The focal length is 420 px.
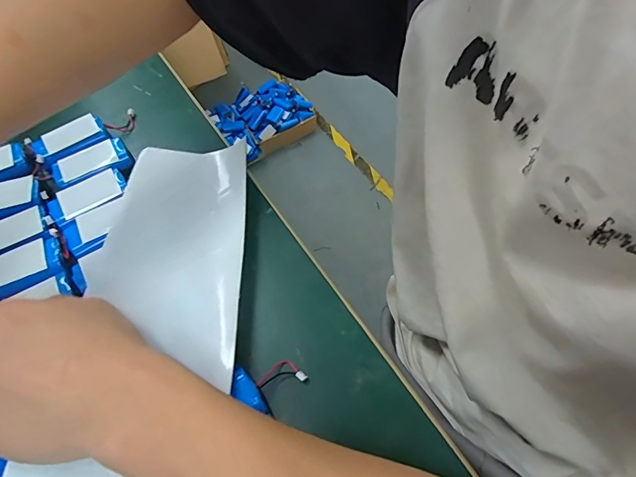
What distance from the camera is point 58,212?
362mm

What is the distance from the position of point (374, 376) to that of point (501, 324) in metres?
0.116

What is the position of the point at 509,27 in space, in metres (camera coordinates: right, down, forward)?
(0.100, -0.111, 0.219)

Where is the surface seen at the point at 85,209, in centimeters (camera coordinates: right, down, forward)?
(-20.0, -2.5, 36.0)

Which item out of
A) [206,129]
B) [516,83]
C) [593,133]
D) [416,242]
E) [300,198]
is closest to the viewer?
[593,133]

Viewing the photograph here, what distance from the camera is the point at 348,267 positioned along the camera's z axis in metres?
1.103

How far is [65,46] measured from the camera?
0.857ft

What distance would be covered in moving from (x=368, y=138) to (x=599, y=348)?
112.5 centimetres

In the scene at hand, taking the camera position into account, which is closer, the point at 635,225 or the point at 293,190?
the point at 635,225

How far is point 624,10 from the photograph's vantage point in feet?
0.525

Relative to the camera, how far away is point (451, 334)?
33.7 cm

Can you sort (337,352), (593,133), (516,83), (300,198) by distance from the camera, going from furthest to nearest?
(300,198) > (337,352) > (516,83) > (593,133)

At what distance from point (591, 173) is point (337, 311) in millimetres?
190

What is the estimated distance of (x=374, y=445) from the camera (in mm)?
277

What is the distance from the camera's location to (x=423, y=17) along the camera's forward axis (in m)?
0.233

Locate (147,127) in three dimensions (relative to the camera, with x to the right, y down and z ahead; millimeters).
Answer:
(-179, -116, 439)

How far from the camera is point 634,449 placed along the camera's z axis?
0.934 feet

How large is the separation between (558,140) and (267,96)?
1.196m

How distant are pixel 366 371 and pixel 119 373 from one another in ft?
0.534

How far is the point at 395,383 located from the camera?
0.294 metres

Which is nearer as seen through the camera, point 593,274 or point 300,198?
point 593,274

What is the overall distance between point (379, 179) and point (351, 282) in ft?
1.108

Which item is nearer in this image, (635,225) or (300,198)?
(635,225)
